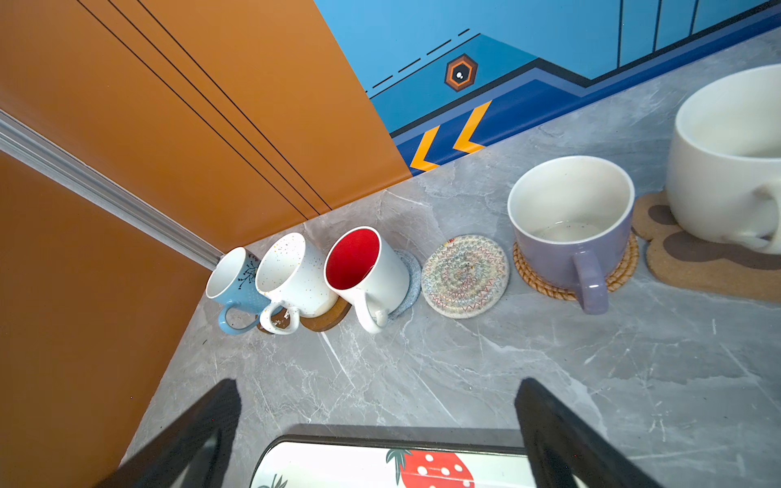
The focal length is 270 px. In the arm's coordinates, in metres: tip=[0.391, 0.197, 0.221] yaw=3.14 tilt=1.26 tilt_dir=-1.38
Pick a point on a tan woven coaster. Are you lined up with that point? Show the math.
Tan woven coaster: pixel (619, 277)
Where the gripper would land, going straight down: (504, 452)
Error right in the image ≈ 0.136 m
Error up in the image ≈ 0.114 m
Image right, in the arm's axes = (cos(yaw), sin(yaw)) = (cos(3.14), sin(3.14)) = (-1.000, 0.002)
Image up, in the arm's axes = (-sin(yaw), cos(yaw)) = (-0.002, -1.000)
Move = error right × image right + error up × image up = 0.136 × (-1.000, 0.002) + 0.114 × (-0.002, -1.000) = (-0.136, -0.114) m
Target = tip + move = (0.391, 0.197) + (-0.136, -0.114) = (0.255, 0.083) m
Distance to move = √((-0.136)² + (-0.114)²) = 0.177 m
Lined up (within 0.02 m)? 0.177 ≥ 0.02, so no
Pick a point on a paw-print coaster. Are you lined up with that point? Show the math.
Paw-print coaster: pixel (692, 263)
Where the gripper would land, going straight down: (504, 452)
Error right in the image ≈ 0.185 m
Error up in the image ≈ 0.109 m
Image right, in the arm's axes = (cos(yaw), sin(yaw)) = (cos(3.14), sin(3.14)) = (-1.000, 0.002)
Image up, in the arm's axes = (-sin(yaw), cos(yaw)) = (-0.002, -1.000)
Move = error right × image right + error up × image up = 0.185 × (-1.000, 0.002) + 0.109 × (-0.002, -1.000) = (-0.185, -0.109) m
Target = tip + move = (0.391, 0.197) + (-0.185, -0.109) = (0.206, 0.088) m
Distance to move = √((-0.185)² + (-0.109)²) = 0.215 m
Lined up (within 0.02 m)? 0.215 ≥ 0.02, so no
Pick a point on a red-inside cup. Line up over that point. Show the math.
Red-inside cup: pixel (354, 255)
Where the gripper would land, going straight down: (504, 452)
Error right in the image ≈ -0.120 m
Error up in the image ≈ 0.202 m
Image right, in the arm's axes = (cos(yaw), sin(yaw)) = (cos(3.14), sin(3.14)) = (-1.000, 0.002)
Image up, in the arm's axes = (-sin(yaw), cos(yaw)) = (-0.002, -1.000)
Move = error right × image right + error up × image up = -0.120 × (-1.000, 0.002) + 0.202 × (-0.002, -1.000) = (0.120, -0.202) m
Target = tip + move = (0.391, 0.197) + (0.120, -0.202) = (0.511, -0.005) m
Distance to move = √(0.120² + (-0.202)²) = 0.235 m
Lined up before the move (within 0.02 m)? 0.235 ≥ 0.02, so no
